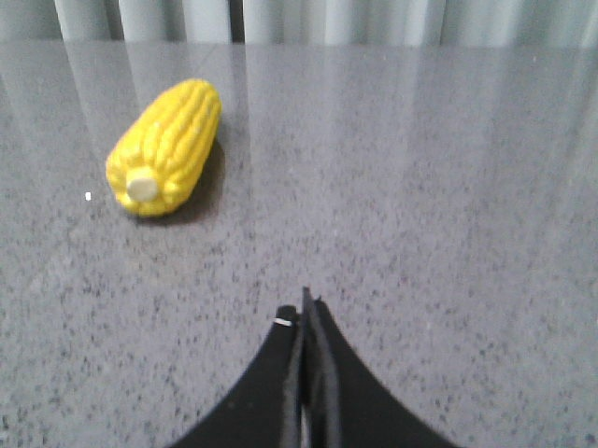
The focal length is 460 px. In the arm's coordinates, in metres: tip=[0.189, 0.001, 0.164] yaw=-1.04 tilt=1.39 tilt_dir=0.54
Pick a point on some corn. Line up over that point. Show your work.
Corn: pixel (166, 148)
Spot straight below the gripper: below the image
Gap right in the image: about -0.073 m
Gap up in the image: about 0.147 m
Image right, in the arm's axes = (cos(yaw), sin(yaw)) = (cos(-1.04), sin(-1.04)) = (0.506, -0.862)
Image up, in the arm's axes = (-sin(yaw), cos(yaw)) = (0.862, 0.506)
Move = gap right * image right + gap up * image up = -0.073 * (0.506, -0.862) + 0.147 * (0.862, 0.506) = (0.090, 0.137) m
New position = tip + move = (0.189, 0.001) + (0.090, 0.137) = (0.279, 0.138) m
Length of the move = sqrt(0.090^2 + 0.137^2) = 0.164 m
Lined up before the move (within 0.02 m)? 0.164 >= 0.02, so no
